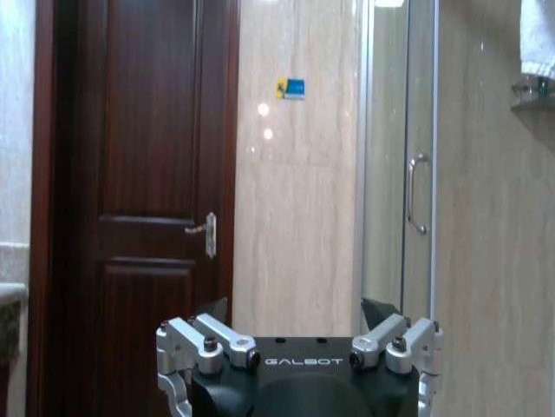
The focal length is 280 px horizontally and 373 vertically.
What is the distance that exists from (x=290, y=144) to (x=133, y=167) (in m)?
0.711

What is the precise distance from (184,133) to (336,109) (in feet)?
2.234

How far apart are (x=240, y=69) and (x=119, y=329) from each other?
1.019m

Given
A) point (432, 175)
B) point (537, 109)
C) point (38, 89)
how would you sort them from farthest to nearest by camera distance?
point (537, 109) > point (38, 89) > point (432, 175)

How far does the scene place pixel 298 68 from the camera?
121.5cm

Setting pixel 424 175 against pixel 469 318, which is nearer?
pixel 424 175

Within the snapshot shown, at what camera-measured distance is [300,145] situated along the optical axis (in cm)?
120.8

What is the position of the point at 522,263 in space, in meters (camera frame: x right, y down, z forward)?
(1.076, 0.178, 1.263)

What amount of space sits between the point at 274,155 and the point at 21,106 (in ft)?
3.471

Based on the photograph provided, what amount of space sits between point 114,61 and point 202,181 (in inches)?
22.15

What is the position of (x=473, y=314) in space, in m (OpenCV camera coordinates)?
(0.851, 0.346, 1.249)

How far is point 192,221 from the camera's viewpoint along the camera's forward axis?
127.5 centimetres

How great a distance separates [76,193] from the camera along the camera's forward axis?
1.248 meters

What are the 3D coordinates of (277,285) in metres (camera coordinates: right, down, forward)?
(-0.022, 0.234, 1.191)

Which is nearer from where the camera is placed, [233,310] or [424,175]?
[424,175]

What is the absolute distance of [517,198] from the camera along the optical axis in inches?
49.97

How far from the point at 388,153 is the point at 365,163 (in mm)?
116

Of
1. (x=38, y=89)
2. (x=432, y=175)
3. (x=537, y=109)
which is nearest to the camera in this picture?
(x=432, y=175)

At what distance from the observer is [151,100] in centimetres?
127.0

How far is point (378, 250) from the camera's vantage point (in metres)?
1.188

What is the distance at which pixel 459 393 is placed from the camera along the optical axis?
1.235 metres

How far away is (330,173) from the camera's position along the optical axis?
1.210 m

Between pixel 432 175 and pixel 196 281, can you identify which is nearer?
pixel 432 175
